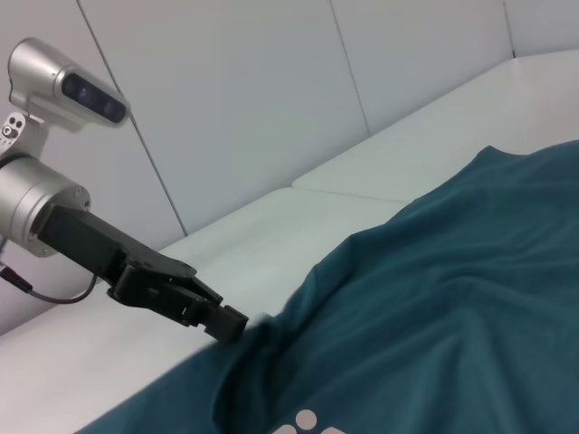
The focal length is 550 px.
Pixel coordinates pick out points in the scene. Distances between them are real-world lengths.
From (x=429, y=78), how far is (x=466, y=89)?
0.074m

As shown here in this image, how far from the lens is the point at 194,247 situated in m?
0.778

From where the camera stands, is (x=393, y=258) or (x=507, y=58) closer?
(x=393, y=258)

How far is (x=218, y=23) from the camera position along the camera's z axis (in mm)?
821

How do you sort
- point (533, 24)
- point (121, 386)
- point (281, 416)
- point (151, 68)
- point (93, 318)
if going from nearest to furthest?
point (281, 416)
point (121, 386)
point (93, 318)
point (151, 68)
point (533, 24)

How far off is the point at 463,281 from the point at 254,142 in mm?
522

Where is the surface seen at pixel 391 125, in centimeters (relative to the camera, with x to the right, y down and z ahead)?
(17.9, -17.5, 101.4)

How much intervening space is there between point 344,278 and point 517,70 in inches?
29.11

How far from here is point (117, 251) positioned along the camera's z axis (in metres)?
0.394

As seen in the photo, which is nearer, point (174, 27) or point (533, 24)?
point (174, 27)

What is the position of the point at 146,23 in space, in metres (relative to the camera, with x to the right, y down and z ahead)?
(-0.207, -0.273, 0.770)

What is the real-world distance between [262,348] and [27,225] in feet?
0.647

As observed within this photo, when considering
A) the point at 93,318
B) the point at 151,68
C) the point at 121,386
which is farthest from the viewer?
the point at 151,68

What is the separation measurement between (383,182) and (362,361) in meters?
0.391

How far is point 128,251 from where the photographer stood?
1.298 feet

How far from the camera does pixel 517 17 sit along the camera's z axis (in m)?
1.083

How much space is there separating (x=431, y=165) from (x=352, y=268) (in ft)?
0.903

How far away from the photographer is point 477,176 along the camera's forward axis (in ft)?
2.004

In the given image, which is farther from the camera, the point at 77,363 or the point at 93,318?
the point at 93,318

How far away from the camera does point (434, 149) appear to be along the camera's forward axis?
2.592 feet

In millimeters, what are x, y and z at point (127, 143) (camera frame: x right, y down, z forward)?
(-238, -109, 783)

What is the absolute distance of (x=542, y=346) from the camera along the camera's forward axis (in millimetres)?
342

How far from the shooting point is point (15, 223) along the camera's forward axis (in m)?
0.404
